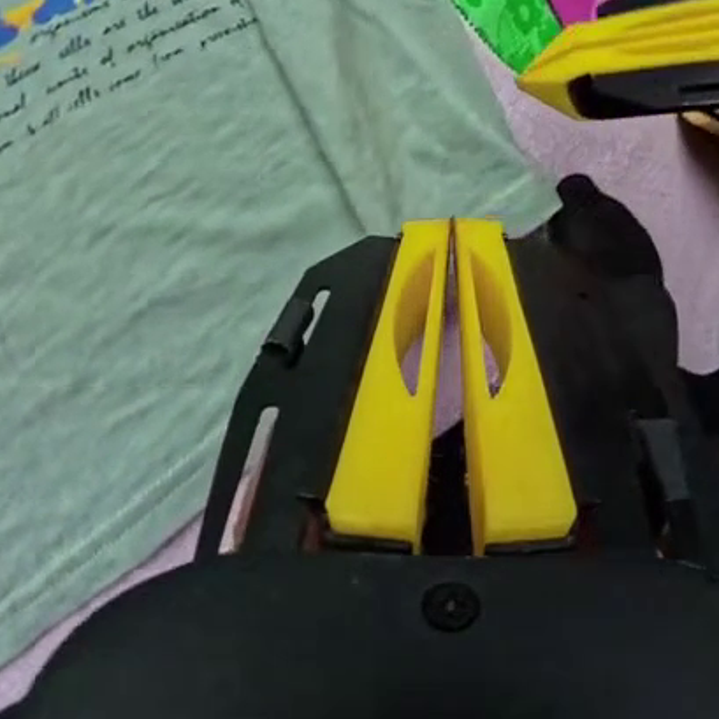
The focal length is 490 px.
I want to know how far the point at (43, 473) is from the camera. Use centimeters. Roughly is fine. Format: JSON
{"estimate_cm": 17}
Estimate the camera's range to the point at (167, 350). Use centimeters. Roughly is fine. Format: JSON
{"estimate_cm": 18}
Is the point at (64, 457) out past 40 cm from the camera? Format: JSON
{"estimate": false}
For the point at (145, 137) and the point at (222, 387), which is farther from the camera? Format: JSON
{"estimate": "point at (222, 387)"}
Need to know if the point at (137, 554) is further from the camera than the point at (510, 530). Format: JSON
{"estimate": true}
